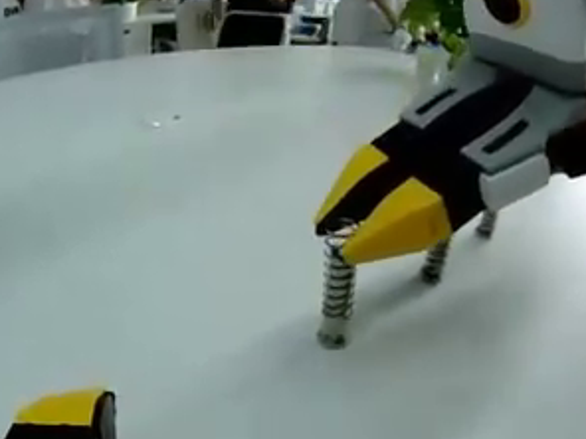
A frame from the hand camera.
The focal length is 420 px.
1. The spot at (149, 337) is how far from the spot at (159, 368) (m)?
0.024 metres
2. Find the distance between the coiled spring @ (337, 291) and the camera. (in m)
0.198 metres
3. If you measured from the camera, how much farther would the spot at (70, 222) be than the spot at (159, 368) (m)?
0.112 metres
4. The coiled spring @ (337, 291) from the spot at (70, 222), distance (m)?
0.234 metres
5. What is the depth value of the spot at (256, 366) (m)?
0.202 metres
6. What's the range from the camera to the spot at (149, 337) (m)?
0.214 metres
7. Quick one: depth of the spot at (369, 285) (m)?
0.262 metres
